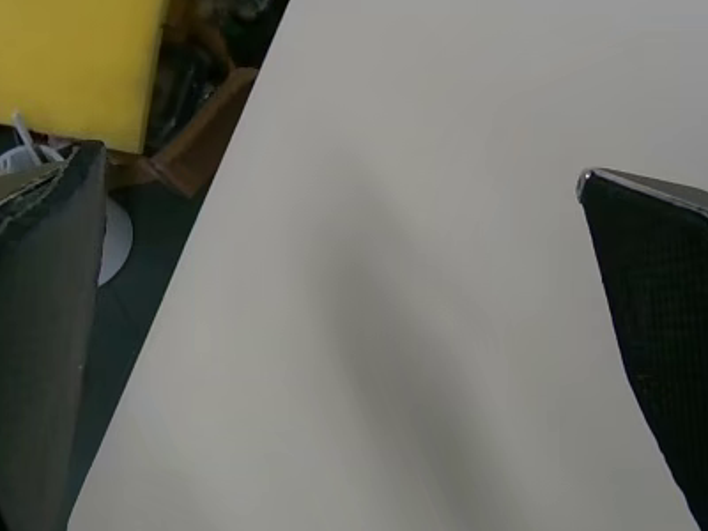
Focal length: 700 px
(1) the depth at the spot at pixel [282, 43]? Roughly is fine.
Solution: 21cm
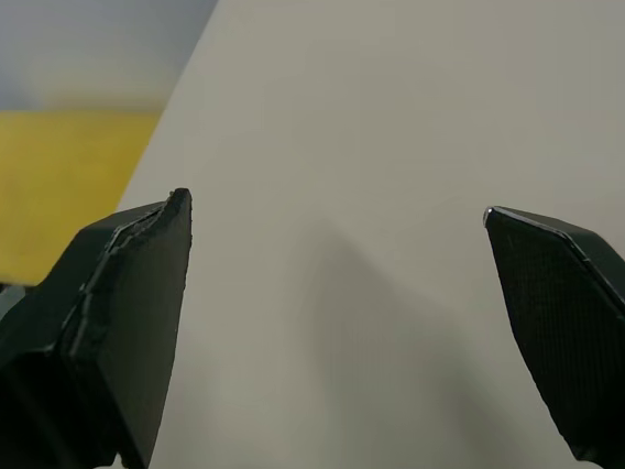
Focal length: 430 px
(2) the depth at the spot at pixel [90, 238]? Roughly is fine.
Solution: 7cm
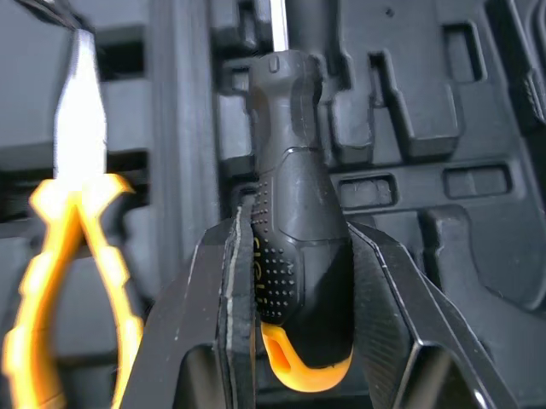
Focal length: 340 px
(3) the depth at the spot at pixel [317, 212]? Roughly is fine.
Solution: 8cm
